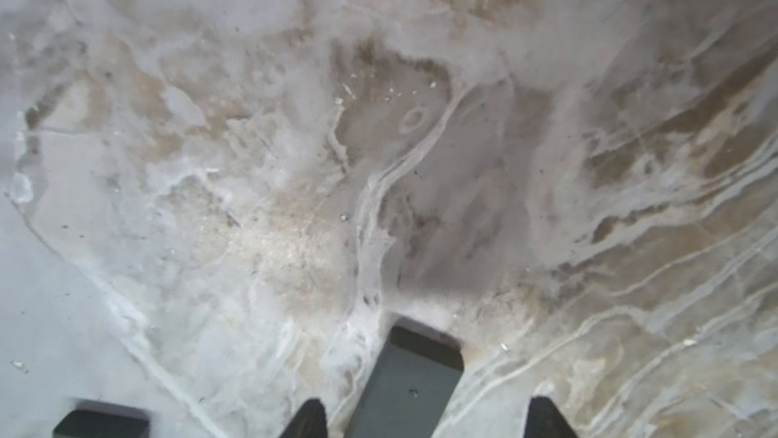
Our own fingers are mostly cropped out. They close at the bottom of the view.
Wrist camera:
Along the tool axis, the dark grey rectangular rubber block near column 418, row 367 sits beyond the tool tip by 2.8 cm.
